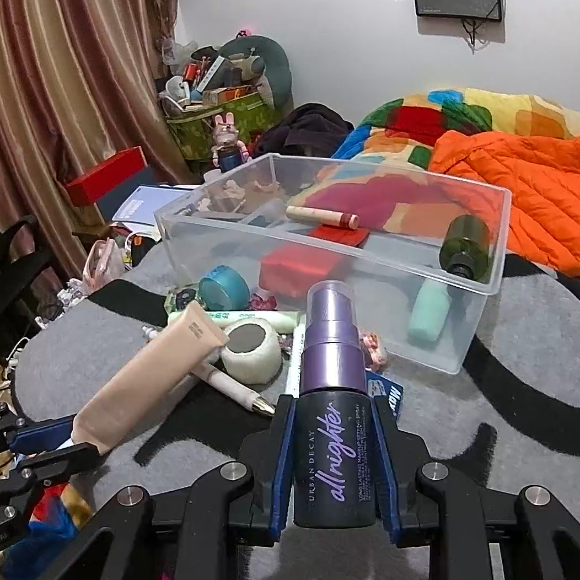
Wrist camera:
Question: Quick check: the purple spray bottle at [334, 495] wider than 2 inches?
Answer: No.

